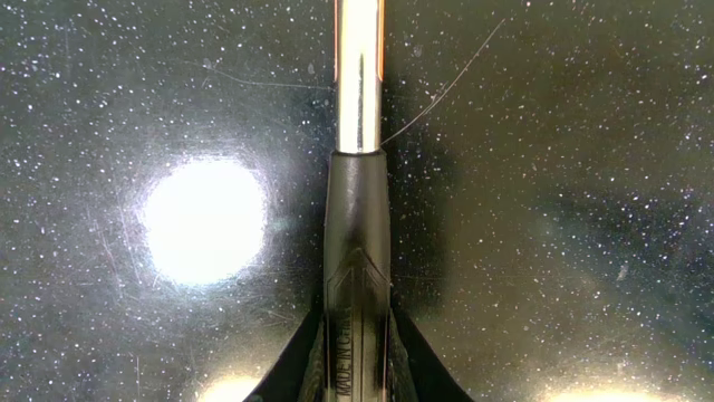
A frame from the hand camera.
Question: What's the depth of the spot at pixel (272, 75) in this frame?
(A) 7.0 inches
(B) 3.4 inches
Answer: B

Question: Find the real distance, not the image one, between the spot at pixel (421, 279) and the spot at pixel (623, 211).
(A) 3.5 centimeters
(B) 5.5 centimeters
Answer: B

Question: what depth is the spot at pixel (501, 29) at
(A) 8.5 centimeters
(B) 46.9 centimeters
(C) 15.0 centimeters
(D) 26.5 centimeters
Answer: A

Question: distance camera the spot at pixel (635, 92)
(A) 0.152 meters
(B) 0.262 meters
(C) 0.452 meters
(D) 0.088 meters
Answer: D

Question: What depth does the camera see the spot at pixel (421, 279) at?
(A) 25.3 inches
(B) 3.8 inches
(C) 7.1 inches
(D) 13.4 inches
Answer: B

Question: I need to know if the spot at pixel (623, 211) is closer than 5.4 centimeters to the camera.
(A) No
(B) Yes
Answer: A

